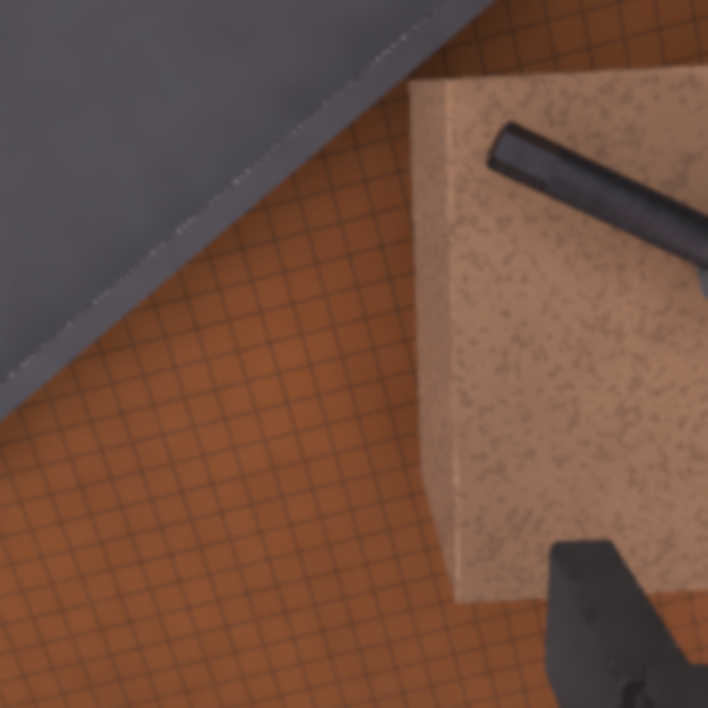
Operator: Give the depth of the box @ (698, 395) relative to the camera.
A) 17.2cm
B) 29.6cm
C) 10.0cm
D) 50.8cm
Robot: A)
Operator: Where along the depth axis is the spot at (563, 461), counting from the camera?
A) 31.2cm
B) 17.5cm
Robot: B)
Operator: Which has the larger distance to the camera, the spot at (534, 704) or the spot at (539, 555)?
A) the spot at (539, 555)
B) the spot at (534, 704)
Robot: B)
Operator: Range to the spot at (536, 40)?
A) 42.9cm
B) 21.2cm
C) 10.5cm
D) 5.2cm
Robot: B)
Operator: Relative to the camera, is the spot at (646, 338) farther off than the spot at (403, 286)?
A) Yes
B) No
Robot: B)
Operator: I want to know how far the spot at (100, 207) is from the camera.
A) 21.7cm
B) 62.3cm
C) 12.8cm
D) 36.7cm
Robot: A)
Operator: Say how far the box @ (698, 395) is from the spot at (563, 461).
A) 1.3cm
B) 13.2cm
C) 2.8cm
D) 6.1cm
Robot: C)
